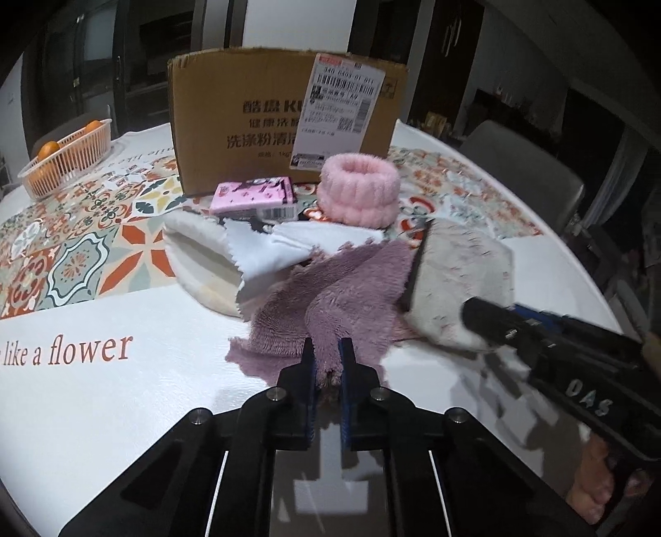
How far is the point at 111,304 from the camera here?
0.448 feet

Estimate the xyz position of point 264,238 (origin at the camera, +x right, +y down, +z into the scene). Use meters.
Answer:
(-0.034, -0.023, 0.133)

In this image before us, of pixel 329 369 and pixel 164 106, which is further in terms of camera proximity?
pixel 164 106

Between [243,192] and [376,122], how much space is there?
159 millimetres

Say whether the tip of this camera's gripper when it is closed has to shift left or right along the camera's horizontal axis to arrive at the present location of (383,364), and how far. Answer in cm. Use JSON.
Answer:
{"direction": "right", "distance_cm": 3.4}

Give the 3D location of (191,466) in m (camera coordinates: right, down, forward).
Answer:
(-0.035, 0.048, 0.045)

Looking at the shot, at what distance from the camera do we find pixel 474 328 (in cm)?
12.4

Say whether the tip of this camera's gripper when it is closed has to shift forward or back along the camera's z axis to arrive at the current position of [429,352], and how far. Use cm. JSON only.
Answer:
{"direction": "forward", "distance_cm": 2.1}

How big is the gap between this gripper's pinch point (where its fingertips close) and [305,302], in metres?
0.026

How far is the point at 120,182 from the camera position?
0.830 ft

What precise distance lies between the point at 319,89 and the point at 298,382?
9.32 inches

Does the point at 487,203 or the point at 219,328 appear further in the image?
the point at 487,203

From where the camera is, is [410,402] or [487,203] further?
[487,203]

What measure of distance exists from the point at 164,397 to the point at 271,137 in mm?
230

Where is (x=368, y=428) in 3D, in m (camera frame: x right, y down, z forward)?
(0.012, 0.044, 0.067)

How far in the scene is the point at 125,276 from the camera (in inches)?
6.09

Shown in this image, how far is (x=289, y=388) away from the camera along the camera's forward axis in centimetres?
8.5

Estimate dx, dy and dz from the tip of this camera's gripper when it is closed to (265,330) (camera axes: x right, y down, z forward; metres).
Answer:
(-0.032, -0.009, -0.002)

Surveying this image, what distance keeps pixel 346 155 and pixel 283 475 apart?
0.250m

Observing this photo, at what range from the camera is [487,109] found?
6.584 ft

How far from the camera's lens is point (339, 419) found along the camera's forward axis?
0.389 ft

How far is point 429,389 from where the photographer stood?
0.440 ft

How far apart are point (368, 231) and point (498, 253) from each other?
0.104m

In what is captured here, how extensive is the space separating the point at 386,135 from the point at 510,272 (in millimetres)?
200

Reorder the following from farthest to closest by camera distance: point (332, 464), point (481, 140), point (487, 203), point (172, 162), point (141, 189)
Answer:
1. point (481, 140)
2. point (487, 203)
3. point (172, 162)
4. point (141, 189)
5. point (332, 464)

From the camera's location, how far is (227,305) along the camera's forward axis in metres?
0.146

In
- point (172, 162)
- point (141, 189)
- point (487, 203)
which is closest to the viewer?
point (141, 189)
